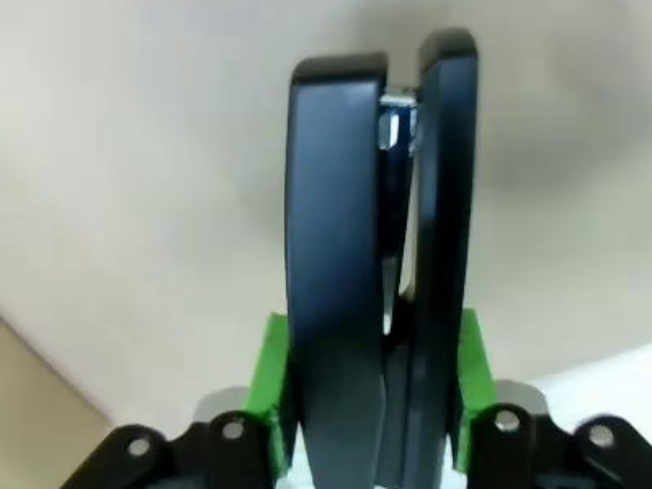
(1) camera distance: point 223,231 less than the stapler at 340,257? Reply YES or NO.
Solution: NO
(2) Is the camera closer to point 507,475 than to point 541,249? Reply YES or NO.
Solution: YES
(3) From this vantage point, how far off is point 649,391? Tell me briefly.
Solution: Looks like 431 millimeters.
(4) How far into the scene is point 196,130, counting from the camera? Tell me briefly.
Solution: Looks like 182 millimeters.
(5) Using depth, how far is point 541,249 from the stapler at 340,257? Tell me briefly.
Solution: They're about 105 millimeters apart.
